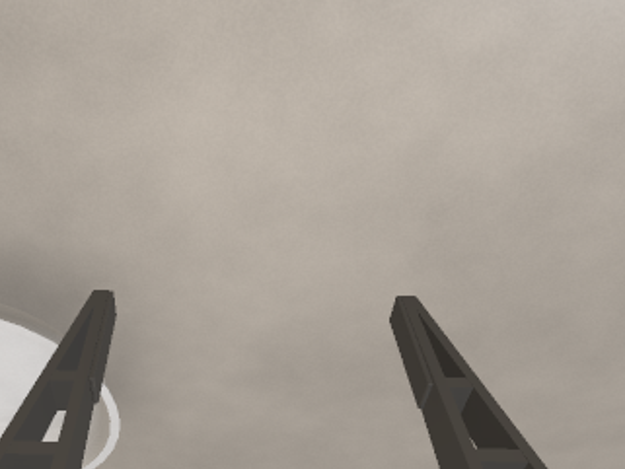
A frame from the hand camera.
the spot at pixel [98, 146] distance to camera (cm): 13.2
the spot at pixel [195, 218] distance to camera (cm): 15.1
the spot at pixel [115, 431] distance to camera (cm): 17.4
the spot at pixel [145, 337] distance to camera (cm): 18.0
